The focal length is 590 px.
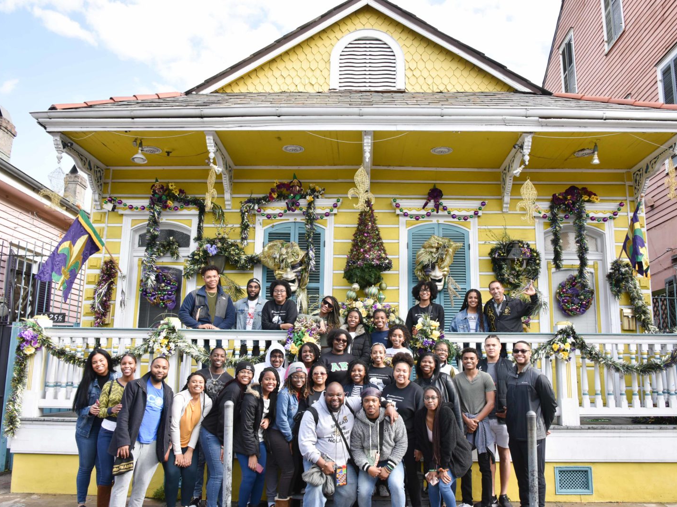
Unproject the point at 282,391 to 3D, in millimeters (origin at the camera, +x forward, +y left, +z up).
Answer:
(5663, 528, -1312)

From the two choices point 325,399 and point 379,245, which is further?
point 379,245

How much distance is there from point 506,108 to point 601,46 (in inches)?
381

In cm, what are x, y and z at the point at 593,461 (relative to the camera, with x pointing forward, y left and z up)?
(658, -286, -233)

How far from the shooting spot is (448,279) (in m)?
9.15

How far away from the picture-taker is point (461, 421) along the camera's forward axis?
18.1 feet

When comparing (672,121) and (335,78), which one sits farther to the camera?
(335,78)

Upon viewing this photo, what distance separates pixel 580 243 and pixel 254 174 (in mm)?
5250

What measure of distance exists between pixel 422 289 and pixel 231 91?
554cm

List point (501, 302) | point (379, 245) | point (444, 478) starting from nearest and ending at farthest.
point (444, 478), point (501, 302), point (379, 245)

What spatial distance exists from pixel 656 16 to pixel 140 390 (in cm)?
1320

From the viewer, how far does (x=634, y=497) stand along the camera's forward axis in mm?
6556

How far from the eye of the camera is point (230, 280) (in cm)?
901

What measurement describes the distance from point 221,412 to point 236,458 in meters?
0.93

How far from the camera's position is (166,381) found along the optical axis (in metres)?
6.93

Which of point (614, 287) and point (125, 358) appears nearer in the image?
point (125, 358)

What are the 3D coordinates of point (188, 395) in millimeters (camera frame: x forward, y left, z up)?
(5755, 1447, -1370)

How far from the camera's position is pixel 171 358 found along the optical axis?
6931 millimetres

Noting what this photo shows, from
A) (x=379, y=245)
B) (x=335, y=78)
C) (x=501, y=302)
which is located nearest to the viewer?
(x=501, y=302)

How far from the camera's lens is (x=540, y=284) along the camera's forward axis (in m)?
9.22

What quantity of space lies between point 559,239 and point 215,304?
5355mm

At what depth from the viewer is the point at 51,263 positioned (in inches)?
321

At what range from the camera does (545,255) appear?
366 inches
